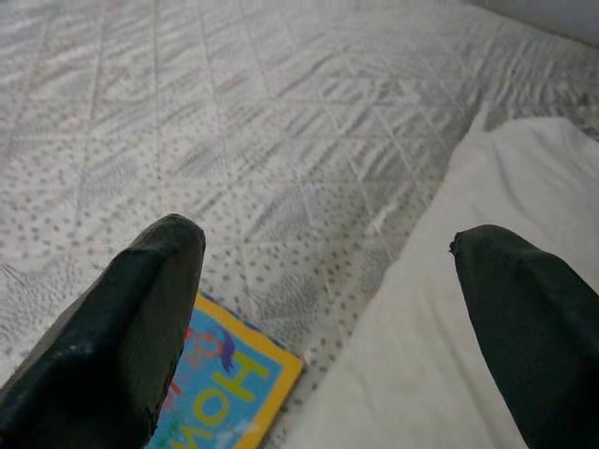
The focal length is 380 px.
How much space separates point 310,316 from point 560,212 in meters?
0.279

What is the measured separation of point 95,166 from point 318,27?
605 mm

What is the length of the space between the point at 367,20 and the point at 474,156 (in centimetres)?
60.3

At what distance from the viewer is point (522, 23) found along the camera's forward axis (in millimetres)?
1038

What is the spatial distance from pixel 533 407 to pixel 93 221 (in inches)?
19.57

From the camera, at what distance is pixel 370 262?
50.0 cm

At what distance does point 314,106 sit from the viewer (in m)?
0.684

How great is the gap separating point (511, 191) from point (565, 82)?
26.23 inches

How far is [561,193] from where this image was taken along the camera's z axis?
0.397m

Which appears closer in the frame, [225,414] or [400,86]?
[225,414]

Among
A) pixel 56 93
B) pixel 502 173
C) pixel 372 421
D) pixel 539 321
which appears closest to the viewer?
pixel 539 321

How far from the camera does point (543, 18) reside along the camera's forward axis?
104.7cm

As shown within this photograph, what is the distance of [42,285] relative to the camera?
41.1 cm

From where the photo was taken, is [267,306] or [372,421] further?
[267,306]

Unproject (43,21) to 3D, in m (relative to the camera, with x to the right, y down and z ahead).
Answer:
(-0.496, -0.388, 0.742)

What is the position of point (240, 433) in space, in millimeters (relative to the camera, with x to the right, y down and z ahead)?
(-54, 195, 349)

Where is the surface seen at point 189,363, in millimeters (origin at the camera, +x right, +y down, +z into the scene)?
(-109, 142, 379)

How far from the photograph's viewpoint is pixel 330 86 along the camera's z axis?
731mm

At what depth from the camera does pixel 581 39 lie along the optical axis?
1.019 metres

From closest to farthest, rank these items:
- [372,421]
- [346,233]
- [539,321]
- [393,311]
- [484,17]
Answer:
[539,321], [372,421], [393,311], [346,233], [484,17]

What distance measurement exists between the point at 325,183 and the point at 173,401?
347 mm

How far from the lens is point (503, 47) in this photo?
940 mm

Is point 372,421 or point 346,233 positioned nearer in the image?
point 372,421
